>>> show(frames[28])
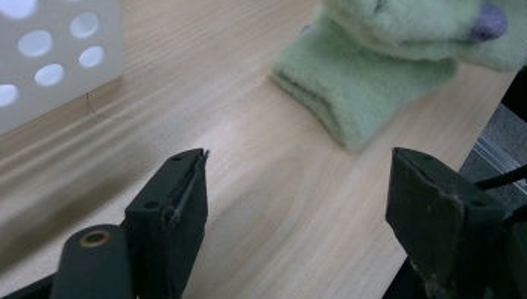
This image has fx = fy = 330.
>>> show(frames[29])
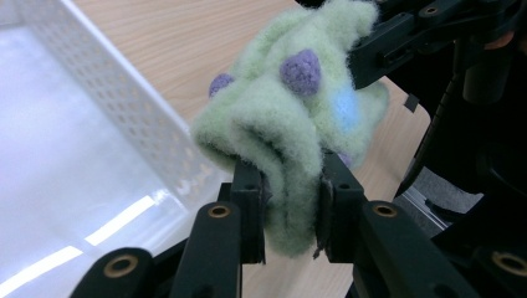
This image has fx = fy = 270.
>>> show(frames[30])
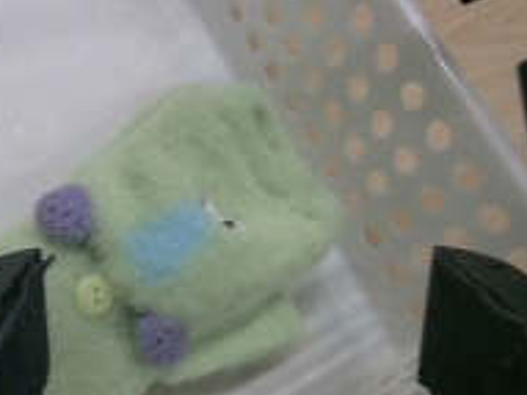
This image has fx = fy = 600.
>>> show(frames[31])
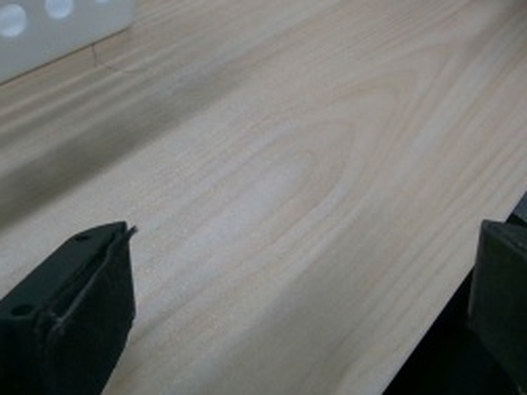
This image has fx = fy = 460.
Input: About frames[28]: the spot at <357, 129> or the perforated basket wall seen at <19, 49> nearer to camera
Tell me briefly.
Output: Closer: the perforated basket wall seen at <19, 49>
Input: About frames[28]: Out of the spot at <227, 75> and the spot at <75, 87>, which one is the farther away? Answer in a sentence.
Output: I think the spot at <227, 75>.
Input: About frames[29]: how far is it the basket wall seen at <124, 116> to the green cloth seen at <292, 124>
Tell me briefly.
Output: About 0.19 metres.
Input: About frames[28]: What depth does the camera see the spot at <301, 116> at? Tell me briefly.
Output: Roughly 0.16 metres.
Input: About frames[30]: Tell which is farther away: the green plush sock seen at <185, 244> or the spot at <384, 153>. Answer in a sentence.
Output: The spot at <384, 153> is farther.
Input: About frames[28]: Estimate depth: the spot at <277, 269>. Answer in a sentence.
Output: It's about 0.12 metres away.
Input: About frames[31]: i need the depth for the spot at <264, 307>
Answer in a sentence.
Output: The depth is 0.12 metres.
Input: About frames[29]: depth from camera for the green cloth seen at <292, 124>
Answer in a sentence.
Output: That's 0.08 metres.
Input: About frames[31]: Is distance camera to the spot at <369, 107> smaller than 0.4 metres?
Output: Yes.
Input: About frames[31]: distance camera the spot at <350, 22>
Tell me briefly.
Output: Somewhere near 0.20 metres.
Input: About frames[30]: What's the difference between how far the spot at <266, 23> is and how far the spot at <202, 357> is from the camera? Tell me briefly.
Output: About 0.06 metres further away.
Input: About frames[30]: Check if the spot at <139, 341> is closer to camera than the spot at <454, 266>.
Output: No.
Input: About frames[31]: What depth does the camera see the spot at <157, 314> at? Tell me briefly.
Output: Estimated at 0.11 metres.
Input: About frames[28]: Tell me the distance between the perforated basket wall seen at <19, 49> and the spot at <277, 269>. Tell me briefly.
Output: Looks like 0.11 metres.
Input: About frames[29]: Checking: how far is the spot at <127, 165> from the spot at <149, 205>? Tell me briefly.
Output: Straight line: 0.04 metres.
